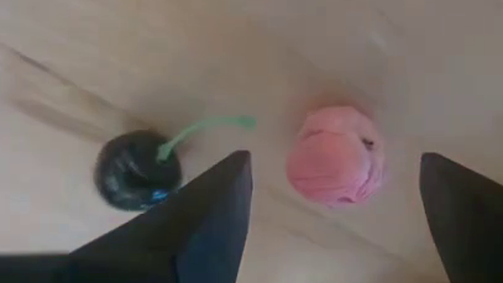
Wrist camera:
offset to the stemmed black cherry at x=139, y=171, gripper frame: 60 mm to the left, 6 mm down, 8 mm forward
